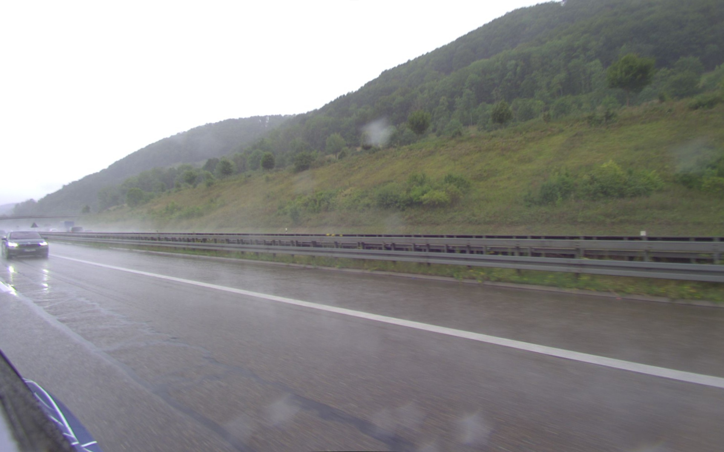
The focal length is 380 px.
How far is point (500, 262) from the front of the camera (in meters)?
9.71

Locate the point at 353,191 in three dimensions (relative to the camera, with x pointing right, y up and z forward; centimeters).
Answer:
(-43, 443, 5212)

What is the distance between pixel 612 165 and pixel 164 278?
37.6 metres

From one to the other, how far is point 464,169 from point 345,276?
1577 inches

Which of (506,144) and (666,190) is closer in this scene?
(666,190)

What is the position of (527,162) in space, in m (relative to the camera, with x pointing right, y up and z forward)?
(19.95, 7.02, 43.86)

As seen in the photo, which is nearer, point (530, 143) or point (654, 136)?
point (654, 136)

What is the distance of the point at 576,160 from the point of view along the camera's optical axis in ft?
131

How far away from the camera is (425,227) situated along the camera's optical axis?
122 feet

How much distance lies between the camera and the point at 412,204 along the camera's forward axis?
141 ft

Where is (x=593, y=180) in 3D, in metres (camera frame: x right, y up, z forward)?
(19.47, 3.55, 30.87)

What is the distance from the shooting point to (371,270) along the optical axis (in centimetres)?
1261

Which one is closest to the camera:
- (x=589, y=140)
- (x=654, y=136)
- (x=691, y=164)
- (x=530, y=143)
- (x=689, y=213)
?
(x=689, y=213)

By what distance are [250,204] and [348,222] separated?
38571mm

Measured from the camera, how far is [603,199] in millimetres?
30077

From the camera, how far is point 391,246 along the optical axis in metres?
12.3

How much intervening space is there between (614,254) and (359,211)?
3746 cm

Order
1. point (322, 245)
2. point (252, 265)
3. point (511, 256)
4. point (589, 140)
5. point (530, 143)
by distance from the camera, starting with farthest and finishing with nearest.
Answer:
point (530, 143) > point (589, 140) > point (252, 265) > point (322, 245) > point (511, 256)

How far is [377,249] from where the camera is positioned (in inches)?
570

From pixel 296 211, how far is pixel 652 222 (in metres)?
38.4

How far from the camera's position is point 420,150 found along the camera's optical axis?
6543 cm

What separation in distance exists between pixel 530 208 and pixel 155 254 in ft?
99.3

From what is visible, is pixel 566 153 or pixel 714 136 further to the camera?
pixel 566 153
